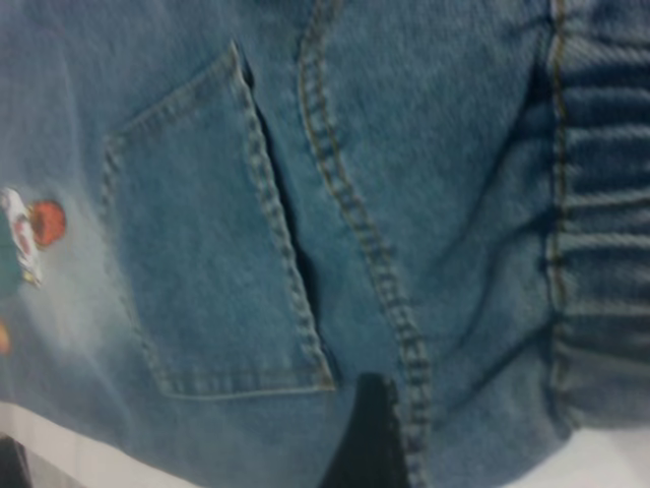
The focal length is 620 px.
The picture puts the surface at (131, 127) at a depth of 9.9 inches.
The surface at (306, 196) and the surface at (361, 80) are 1.6 inches apart.
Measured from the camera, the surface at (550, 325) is 5.4 inches away.
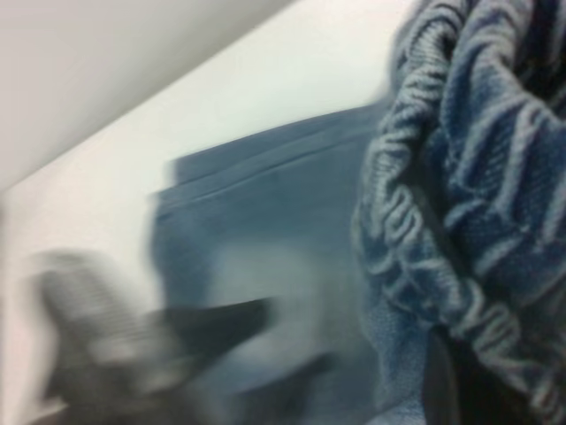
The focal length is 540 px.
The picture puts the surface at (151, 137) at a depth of 21.3 inches.
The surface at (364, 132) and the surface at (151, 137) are 10.9 inches apart.
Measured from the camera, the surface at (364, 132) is 13.2 inches away.
